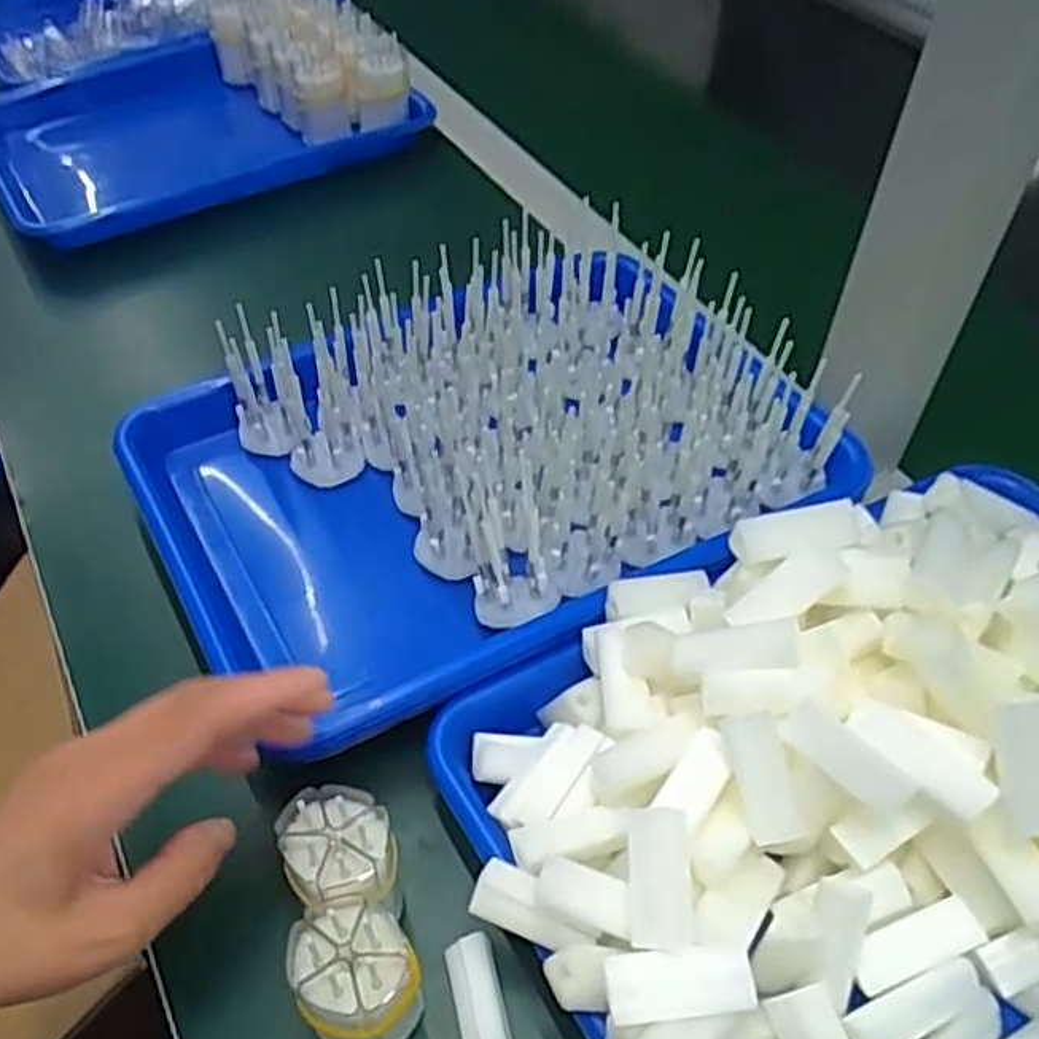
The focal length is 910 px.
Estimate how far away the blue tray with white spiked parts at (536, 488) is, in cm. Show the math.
Opposite edges: (183, 626), (784, 326)
Actual span ≈ 34.7 cm
Apparent span = √((784 − 183)² + (626 − 326)²) = 672 px
Distance = focal length × actual span ÷ apparent span = 910 × 34.7 ÷ 672 = 47.0 cm
